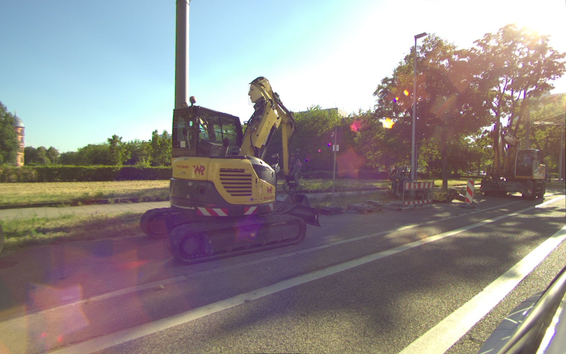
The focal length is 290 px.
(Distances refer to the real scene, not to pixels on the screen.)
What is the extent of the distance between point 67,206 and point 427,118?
819 inches

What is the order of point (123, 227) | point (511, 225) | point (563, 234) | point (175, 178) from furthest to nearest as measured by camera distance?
point (511, 225) > point (563, 234) > point (123, 227) > point (175, 178)

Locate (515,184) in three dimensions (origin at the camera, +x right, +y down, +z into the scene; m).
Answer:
(15.17, 0.70, 18.81)

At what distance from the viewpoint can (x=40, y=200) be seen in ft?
30.2

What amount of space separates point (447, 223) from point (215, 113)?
26.1 feet

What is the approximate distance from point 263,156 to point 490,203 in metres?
14.0

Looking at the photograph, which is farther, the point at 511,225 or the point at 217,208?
the point at 511,225

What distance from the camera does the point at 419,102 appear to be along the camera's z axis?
59.1 feet

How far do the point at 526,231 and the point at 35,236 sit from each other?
11.8 metres

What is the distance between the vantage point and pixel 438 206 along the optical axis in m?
13.1

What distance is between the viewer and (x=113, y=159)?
55056mm

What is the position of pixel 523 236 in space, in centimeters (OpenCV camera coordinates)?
(616, 152, 739)

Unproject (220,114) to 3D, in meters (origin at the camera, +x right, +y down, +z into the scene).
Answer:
(-1.14, -1.12, 5.74)

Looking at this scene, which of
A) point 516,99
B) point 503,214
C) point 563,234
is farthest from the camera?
point 516,99

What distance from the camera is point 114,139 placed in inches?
2153

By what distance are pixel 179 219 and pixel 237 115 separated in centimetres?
253

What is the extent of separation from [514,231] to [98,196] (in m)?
13.1

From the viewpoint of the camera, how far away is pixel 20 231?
19.0ft

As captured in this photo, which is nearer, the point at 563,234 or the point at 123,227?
the point at 123,227

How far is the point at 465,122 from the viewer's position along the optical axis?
18.6 metres

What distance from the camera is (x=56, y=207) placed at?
9124mm

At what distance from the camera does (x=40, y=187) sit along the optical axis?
12.3 meters

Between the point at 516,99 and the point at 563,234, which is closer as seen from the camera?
the point at 563,234
